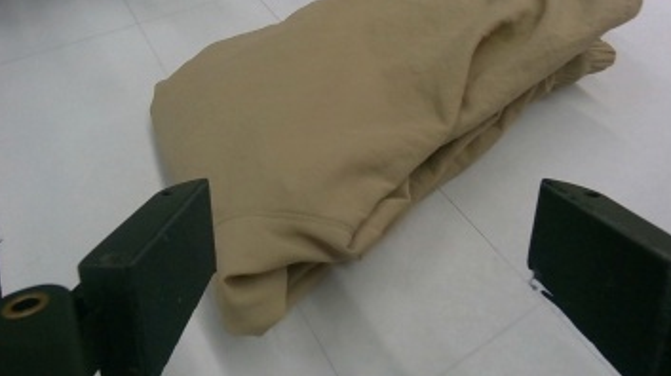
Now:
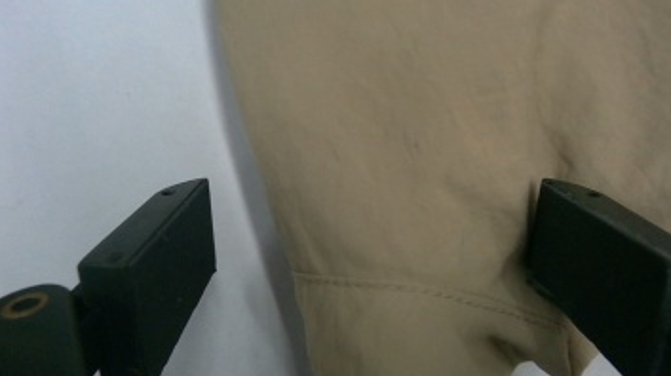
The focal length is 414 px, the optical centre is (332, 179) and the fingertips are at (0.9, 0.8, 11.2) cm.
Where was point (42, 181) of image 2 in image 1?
[52, 244]
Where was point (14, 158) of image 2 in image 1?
[34, 235]
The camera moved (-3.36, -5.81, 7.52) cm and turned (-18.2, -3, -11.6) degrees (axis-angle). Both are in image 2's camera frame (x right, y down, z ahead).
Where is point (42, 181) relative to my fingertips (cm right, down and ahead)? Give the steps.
Same point in image 1: (52, 244)
Lens distortion: small
Without the rotation = (52, 244) rotated by (18.2, 3, 11.6) degrees = (83, 57)
Parallax in y = 57 − 181 = -124 px
Pixels from centre = 57 − 179 = -122 px
Depth = (focal length × move down − pixels from centre × move ahead) / parallax = (414 × (-5.81) − (-122) × 7.52) / (-124) = (-2405.34 − (-917.44)) / (-124) = -1487.9 / (-124) = 12.0 cm
Right of the camera = (x − centre x) × depth / focal length = (42 − 332) × 12.0 / 414 = -8.4 cm
Down from the camera = (y − centre y) × depth / focal length = (181 − 179) × 12.0 / 414 = 0.1 cm
Offset = (right, down, depth) − fingertips = (-8.4, 0.1, 12.0) − (0.9, 0.8, 11.2) = (-9.3, -0.7, 0.8) cm
If I closed now, would that point be between the fingertips? no
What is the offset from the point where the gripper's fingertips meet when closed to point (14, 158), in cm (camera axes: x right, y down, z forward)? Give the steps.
Same point in image 1: (34, 235)
Lens distortion: small
Without the rotation = (34, 235) rotated by (18.2, 3, 11.6) degrees = (66, 44)
Parallax in y = 44 − 158 = -114 px
Pixels from centre = 44 − 179 = -135 px
Depth = (focal length × move down − pixels from centre × move ahead) / parallax = (414 × (-5.81) − (-135) × 7.52) / (-114) = (-2405.34 − (-1015.2)) / (-114) = -1390.14 / (-114) = 12.2 cm
Right of the camera = (x − centre x) × depth / focal length = (14 − 332) × 12.2 / 414 = -9.4 cm
Down from the camera = (y − centre y) × depth / focal length = (158 − 179) × 12.2 / 414 = -0.6 cm
Offset = (right, down, depth) − fingertips = (-9.4, -0.6, 12.2) − (0.9, 0.8, 11.2) = (-10.3, -1.4, 1.0) cm
If I closed now, would that point be between the fingertips? no
